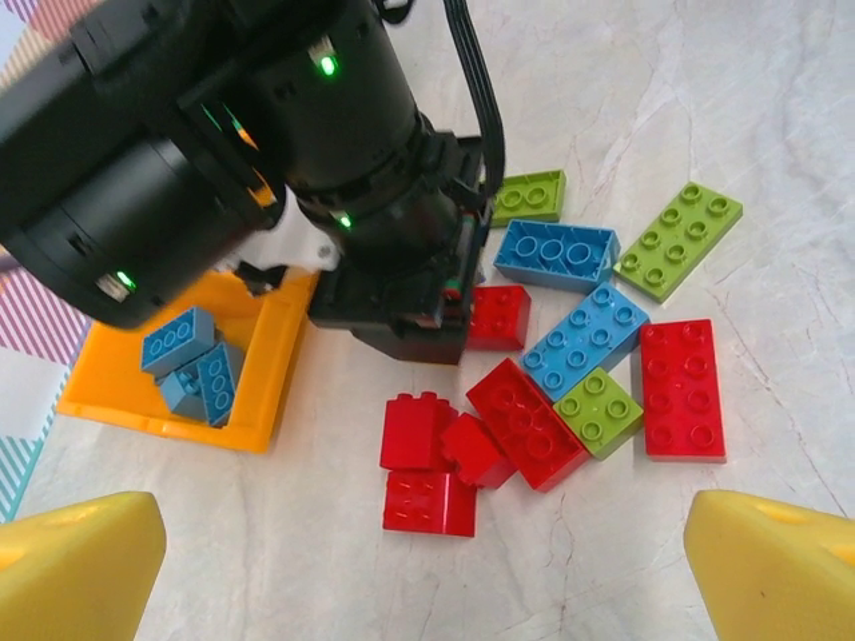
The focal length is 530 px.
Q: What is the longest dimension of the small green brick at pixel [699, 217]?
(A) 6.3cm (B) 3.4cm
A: A
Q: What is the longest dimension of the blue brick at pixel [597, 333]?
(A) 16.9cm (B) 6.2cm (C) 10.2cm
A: B
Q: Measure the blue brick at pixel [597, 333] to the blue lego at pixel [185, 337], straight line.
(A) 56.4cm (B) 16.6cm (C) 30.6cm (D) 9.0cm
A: C
